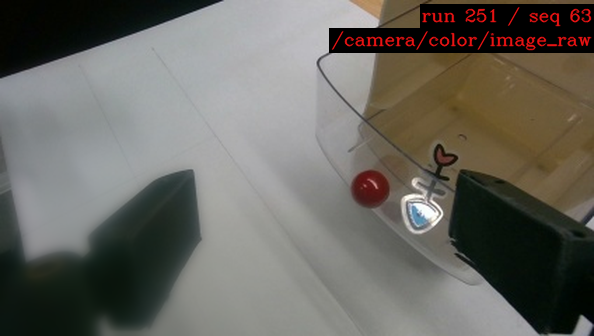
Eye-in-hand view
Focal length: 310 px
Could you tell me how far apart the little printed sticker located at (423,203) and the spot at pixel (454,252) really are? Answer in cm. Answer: 2.8
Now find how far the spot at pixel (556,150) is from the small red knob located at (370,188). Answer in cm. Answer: 23.6
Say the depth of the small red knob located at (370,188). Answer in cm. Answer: 13.2
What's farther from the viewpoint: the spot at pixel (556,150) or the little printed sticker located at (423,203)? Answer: spot at pixel (556,150)
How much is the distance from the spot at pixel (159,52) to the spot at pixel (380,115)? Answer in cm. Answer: 33.3
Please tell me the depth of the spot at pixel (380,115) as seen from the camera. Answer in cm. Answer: 22.9
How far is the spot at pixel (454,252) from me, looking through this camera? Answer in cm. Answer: 14.7
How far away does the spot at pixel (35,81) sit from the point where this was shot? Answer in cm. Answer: 38.7
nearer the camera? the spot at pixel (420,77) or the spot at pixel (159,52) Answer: spot at pixel (420,77)
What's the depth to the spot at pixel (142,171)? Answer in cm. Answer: 31.0
